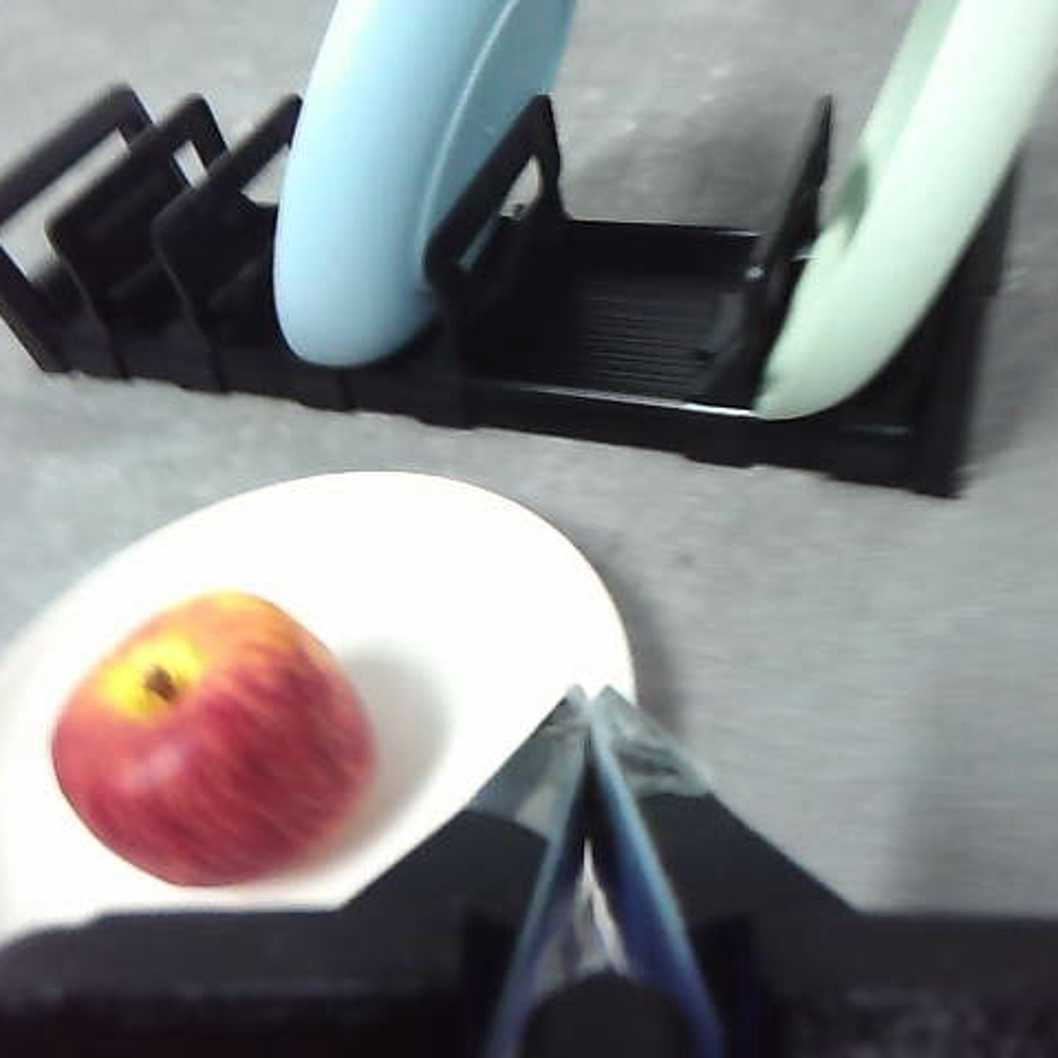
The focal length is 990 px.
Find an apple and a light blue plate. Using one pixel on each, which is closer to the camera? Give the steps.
Apple: at (212, 748), depth ≈ 22.4 cm
Light blue plate: at (419, 87), depth ≈ 26.5 cm
Depths: 22.4 < 26.5
Answer: apple
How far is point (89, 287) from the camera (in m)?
0.41
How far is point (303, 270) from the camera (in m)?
0.29
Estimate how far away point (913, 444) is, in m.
0.31
